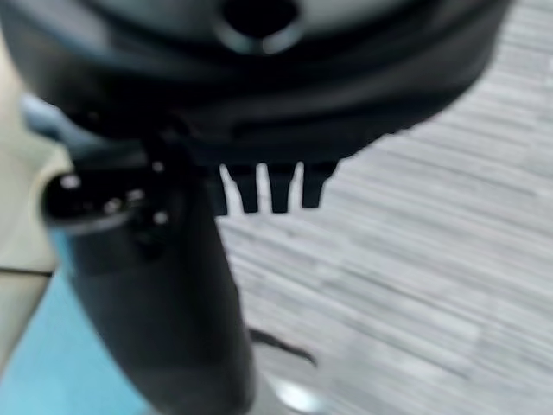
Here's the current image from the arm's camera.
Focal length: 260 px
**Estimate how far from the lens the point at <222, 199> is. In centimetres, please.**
Along the camera's viewing axis, the point at <222, 199> is 12.3 centimetres out.

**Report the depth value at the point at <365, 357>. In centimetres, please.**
The depth of the point at <365, 357> is 57.2 centimetres.

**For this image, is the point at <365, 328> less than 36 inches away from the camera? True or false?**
True.

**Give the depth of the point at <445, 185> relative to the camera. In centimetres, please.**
Along the camera's viewing axis, the point at <445, 185> is 65.6 centimetres out.

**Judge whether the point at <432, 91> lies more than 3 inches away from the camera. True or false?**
False.

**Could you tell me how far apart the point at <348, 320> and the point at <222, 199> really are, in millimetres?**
The actual distance between the point at <348, 320> and the point at <222, 199> is close to 573 millimetres.

